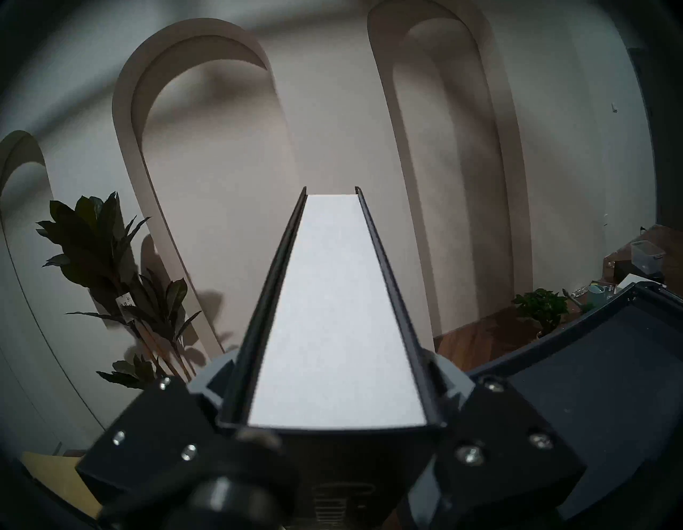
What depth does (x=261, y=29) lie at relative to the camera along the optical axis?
1028 millimetres

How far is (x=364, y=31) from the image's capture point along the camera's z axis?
1.09 meters

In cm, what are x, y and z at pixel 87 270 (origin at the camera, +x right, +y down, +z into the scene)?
(-104.5, 3.2, 94.0)

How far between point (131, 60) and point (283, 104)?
0.81 m

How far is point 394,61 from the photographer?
52.18 inches

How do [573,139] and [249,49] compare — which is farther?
[573,139]

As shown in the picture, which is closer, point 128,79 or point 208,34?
point 128,79

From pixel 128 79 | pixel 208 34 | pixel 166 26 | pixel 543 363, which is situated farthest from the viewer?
pixel 208 34

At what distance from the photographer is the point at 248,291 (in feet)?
5.02

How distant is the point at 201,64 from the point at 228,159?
0.53 metres

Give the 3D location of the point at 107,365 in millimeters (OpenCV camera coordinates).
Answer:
(-1524, 691, 1489)

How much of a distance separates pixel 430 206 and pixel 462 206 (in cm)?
23.0

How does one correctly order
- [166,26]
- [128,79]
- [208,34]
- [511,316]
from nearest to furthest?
1. [166,26]
2. [128,79]
3. [208,34]
4. [511,316]

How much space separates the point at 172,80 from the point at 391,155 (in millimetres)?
1216

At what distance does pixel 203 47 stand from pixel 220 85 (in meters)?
0.24

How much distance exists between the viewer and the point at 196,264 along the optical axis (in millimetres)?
1444

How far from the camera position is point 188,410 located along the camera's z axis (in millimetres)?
62

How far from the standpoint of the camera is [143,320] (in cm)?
120.2

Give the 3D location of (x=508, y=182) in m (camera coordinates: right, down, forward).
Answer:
(1.136, -0.527, 1.563)

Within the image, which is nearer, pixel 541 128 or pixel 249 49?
pixel 249 49

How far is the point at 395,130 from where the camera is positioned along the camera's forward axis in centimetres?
142.3

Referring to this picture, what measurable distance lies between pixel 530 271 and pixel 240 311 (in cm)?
190.2

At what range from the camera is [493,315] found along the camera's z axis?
1.84 meters
